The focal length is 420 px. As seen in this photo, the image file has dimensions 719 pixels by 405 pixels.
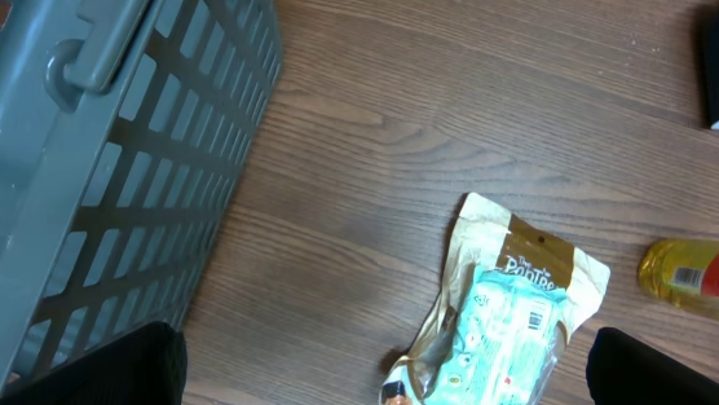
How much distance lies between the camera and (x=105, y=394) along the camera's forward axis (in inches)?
2.93

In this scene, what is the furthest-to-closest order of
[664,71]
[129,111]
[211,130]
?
[664,71], [211,130], [129,111]

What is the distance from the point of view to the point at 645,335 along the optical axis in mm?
380

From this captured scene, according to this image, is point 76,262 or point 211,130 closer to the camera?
point 76,262

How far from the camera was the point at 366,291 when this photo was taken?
0.393 metres

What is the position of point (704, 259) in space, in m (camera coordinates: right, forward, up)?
(0.276, 0.321, -0.046)

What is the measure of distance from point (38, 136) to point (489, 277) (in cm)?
41.0

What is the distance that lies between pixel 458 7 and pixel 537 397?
365 mm

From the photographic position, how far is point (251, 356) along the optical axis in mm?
394

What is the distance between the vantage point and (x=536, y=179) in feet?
1.285

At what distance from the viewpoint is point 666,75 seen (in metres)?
0.391

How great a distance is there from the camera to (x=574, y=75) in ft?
1.296

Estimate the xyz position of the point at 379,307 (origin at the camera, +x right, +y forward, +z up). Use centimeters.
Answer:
(1.9, 39.2, -9.7)

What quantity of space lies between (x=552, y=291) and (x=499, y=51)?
230 millimetres

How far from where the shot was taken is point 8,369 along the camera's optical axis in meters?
0.143

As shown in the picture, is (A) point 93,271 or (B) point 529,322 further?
(B) point 529,322

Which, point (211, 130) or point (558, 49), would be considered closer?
point (211, 130)

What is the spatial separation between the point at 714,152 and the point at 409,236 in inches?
12.08

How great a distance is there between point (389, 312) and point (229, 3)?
0.930 ft

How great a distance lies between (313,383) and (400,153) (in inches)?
9.00

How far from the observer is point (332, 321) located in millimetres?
393

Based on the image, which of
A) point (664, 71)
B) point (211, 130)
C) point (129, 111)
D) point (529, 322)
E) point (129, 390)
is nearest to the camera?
point (129, 390)

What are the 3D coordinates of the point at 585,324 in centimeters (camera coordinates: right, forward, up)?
(21.2, 38.4, -11.4)
